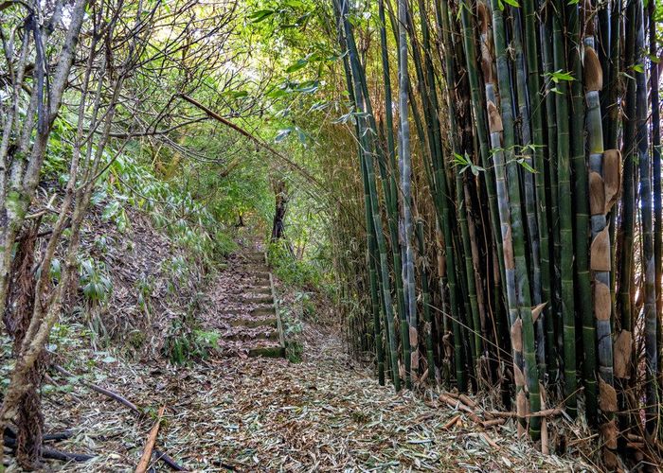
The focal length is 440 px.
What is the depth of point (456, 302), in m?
3.671
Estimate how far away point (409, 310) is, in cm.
387.0
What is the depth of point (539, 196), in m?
3.115
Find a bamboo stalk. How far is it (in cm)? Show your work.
Position in the image: (566, 222)
Edges: (558, 12), (572, 415)
Apparent size = √((572 − 558)² + (415 − 12)²) = 403 px
Actual size ≈ 277.1 cm
Depth = focal length × actual size / apparent size = 440 × 277.1 / 403 = 302.5 cm
